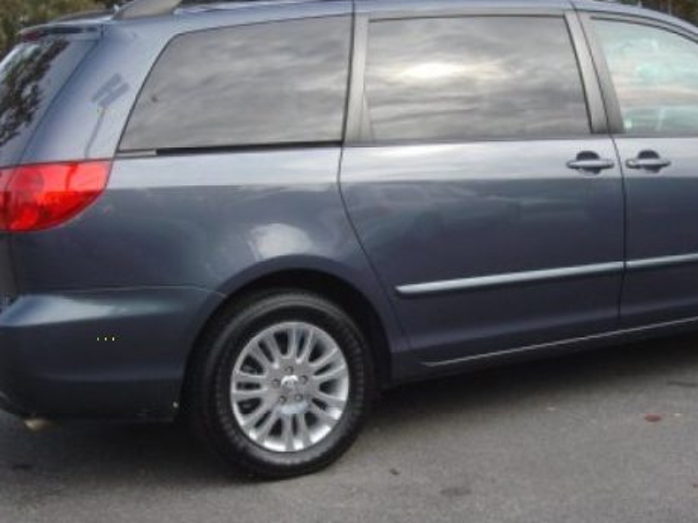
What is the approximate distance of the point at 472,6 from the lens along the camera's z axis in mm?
5526

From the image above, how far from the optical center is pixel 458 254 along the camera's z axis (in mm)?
5256

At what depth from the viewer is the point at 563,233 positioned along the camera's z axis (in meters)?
5.47

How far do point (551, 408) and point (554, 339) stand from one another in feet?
1.28

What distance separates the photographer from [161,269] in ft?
15.4

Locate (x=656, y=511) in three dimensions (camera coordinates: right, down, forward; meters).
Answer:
(1.07, 0.87, 4.48)

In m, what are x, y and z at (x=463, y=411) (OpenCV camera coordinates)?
(0.52, 0.68, 5.85)

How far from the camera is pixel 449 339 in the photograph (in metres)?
5.31

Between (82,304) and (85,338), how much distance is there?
0.12m

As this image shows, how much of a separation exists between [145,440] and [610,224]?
222 centimetres

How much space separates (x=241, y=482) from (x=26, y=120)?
1.58 m

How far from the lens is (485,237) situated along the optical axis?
530 cm

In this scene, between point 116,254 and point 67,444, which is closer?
point 116,254

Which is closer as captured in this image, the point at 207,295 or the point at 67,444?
the point at 207,295

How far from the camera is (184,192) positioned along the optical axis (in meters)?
4.75

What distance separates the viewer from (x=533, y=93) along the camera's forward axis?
5539mm

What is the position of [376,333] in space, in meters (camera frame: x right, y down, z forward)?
(0.11, 0.29, 5.20)

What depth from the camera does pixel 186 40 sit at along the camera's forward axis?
4.96 m

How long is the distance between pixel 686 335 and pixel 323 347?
274cm

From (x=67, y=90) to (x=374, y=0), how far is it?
1.35m
